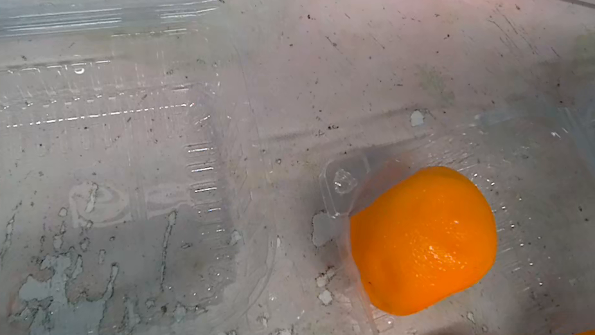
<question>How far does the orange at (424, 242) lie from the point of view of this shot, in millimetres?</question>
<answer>196 millimetres or so.</answer>
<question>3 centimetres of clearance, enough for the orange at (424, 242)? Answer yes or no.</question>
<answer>no</answer>
